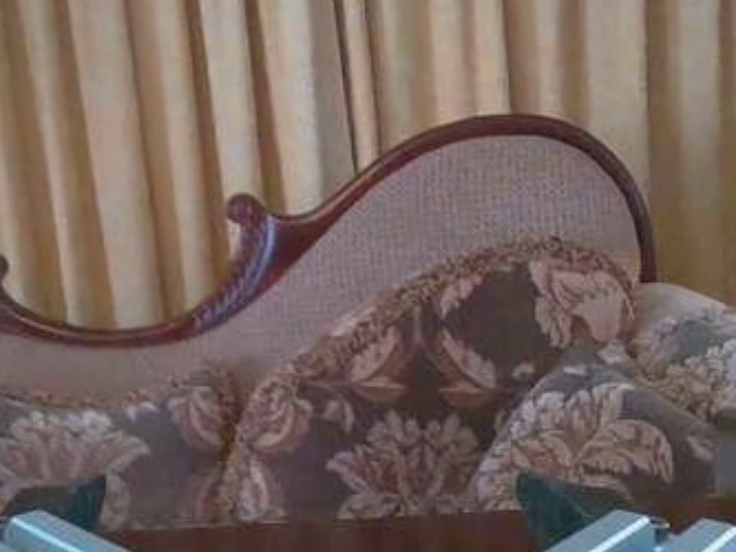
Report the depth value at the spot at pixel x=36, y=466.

1.52m

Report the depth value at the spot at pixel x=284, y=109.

2.22m

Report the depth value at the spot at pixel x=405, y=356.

1.52m

